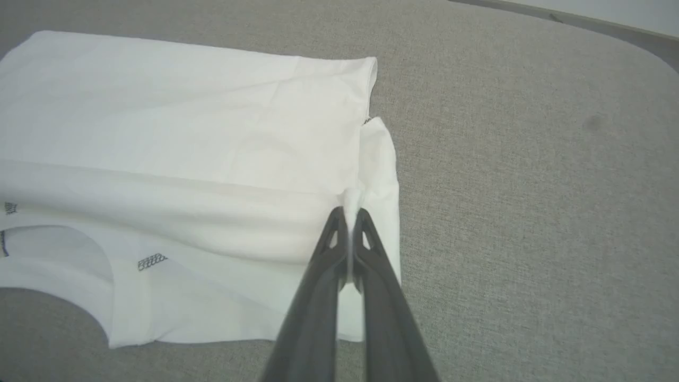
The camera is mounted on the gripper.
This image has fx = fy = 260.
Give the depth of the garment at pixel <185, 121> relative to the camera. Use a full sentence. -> The depth of the garment at pixel <185, 121> is 0.19 metres.
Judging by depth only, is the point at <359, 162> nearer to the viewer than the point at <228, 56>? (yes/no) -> yes
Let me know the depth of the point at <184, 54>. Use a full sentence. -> From where the picture was taken, the point at <184, 54> is about 0.22 metres away.
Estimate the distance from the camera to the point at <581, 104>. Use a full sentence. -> The camera sees the point at <581, 104> at a depth of 0.22 metres.
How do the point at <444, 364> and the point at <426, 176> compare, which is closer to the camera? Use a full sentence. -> In this photo, of the point at <444, 364> and the point at <426, 176>, the one closer to the camera is the point at <444, 364>.
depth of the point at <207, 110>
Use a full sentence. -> Relative to the camera, the point at <207, 110> sits at a depth of 0.19 metres.
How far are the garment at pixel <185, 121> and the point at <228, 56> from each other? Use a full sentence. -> The segment joining the garment at pixel <185, 121> and the point at <228, 56> has a length of 0.08 metres.
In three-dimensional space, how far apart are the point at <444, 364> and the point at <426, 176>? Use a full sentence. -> The 3D distance between the point at <444, 364> and the point at <426, 176> comes to 0.11 metres.
